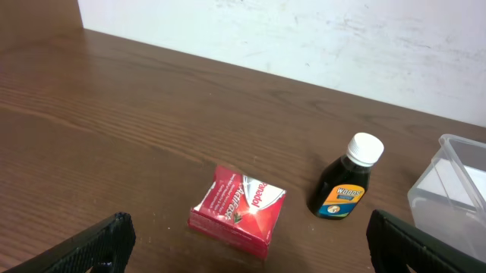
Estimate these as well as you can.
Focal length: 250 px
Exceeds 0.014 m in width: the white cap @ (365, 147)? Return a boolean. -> True
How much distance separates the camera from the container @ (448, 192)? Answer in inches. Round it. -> Approximately 11 in
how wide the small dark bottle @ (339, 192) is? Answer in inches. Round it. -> Approximately 2 in
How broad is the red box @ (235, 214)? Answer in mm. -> Approximately 76 mm
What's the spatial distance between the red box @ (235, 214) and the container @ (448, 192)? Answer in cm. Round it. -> Approximately 24 cm
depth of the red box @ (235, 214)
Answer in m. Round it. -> Approximately 0.24 m
